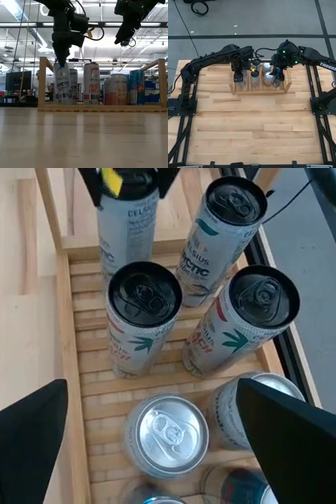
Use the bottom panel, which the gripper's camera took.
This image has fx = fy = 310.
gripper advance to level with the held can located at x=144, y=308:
5 in
